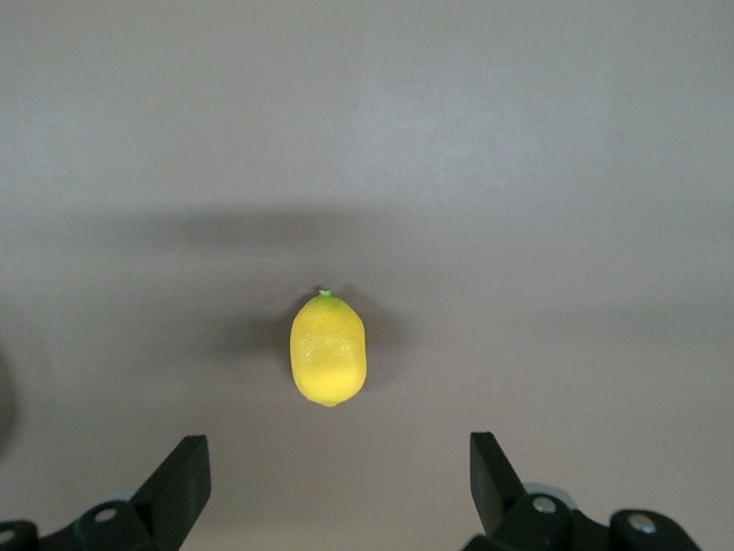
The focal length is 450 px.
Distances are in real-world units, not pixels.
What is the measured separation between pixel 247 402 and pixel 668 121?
0.415 m

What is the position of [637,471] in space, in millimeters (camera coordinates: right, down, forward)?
(249, 181, 410)

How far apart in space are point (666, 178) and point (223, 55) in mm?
359

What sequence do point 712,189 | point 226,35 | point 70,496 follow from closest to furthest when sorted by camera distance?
point 226,35 < point 712,189 < point 70,496

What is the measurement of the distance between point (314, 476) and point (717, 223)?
16.10 inches

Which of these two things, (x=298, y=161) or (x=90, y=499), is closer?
(x=298, y=161)

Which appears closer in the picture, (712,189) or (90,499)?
(712,189)

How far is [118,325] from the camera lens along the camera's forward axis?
0.376 metres

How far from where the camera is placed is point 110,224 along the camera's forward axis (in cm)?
35.7

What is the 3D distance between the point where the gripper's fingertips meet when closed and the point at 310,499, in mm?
295

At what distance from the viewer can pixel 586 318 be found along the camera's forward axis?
0.377 meters

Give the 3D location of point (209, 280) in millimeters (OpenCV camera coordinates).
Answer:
(-133, 3, 368)

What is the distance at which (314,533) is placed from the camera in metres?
0.423

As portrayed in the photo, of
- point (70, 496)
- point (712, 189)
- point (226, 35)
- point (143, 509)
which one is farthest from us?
point (70, 496)

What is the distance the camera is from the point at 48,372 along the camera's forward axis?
38.5cm

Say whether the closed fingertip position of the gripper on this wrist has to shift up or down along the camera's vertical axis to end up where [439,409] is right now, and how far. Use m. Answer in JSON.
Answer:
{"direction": "down", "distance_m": 0.058}

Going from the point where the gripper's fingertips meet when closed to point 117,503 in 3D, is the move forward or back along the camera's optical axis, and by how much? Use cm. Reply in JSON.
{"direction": "back", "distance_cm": 5.5}

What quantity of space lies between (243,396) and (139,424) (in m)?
0.100

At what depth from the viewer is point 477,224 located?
359 millimetres

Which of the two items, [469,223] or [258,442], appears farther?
[258,442]

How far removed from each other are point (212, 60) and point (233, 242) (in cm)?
13.8

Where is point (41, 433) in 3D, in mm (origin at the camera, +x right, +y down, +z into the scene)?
(-297, 141, 398)

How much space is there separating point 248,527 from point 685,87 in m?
0.532

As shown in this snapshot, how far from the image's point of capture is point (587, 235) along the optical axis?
0.361m

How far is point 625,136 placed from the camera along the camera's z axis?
0.344 metres

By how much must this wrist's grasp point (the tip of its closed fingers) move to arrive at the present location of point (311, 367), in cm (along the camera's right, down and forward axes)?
(-3.2, 0.7, 16.4)

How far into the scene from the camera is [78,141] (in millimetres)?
343
